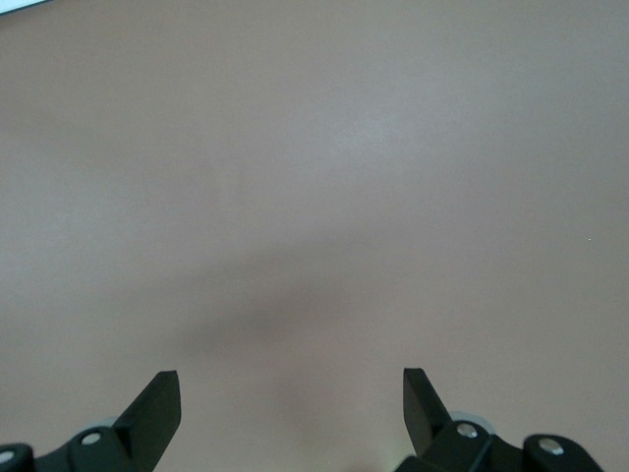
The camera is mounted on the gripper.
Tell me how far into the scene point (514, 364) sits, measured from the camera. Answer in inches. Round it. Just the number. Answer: 26
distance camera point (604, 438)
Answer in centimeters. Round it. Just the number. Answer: 66
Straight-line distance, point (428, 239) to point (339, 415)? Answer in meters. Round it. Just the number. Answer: 0.35
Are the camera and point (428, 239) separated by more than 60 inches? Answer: No.
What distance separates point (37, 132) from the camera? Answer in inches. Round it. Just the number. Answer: 25
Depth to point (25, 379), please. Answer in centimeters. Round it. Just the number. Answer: 70
